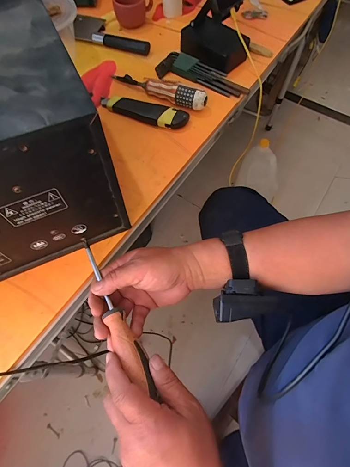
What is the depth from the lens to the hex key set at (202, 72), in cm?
50.4
